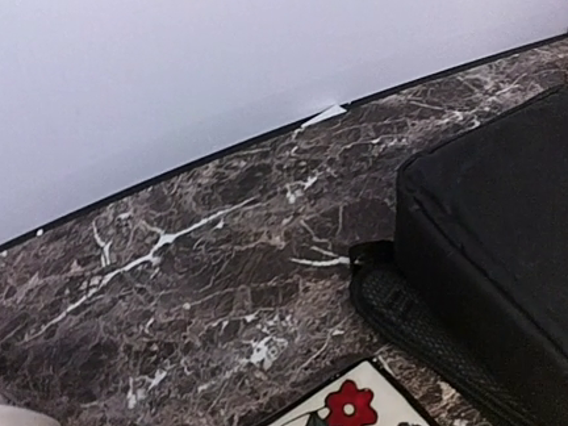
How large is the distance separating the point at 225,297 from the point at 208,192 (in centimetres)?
13.6

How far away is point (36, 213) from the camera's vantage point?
1.623 ft

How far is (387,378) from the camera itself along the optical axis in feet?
1.026

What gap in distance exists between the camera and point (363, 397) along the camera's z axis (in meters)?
0.310

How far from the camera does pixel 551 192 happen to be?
0.306m

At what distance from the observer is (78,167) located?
48.3cm

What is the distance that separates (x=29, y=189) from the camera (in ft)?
1.547

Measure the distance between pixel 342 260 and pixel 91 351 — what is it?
0.808 ft

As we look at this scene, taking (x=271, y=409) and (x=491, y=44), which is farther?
(x=491, y=44)

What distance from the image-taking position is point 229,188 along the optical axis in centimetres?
48.6

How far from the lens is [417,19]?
536 mm

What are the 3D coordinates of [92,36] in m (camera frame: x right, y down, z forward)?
(-0.187, -0.173, 0.392)

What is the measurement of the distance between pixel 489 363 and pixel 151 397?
10.49 inches

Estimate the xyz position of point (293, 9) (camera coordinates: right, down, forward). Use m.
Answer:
(0.011, -0.224, 0.463)

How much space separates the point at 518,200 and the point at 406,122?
23.8 cm

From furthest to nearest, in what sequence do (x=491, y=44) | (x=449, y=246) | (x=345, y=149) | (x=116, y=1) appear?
(x=491, y=44) > (x=345, y=149) > (x=116, y=1) > (x=449, y=246)

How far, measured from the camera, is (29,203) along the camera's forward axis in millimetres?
481

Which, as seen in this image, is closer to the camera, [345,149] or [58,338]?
[58,338]

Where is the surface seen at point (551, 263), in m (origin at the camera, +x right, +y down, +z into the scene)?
(0.181, 0.034, 0.267)

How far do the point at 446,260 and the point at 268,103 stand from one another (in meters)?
0.319

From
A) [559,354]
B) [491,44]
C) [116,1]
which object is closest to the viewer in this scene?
[559,354]

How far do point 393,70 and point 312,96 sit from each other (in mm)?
125

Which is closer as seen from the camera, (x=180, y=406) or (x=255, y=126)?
(x=180, y=406)
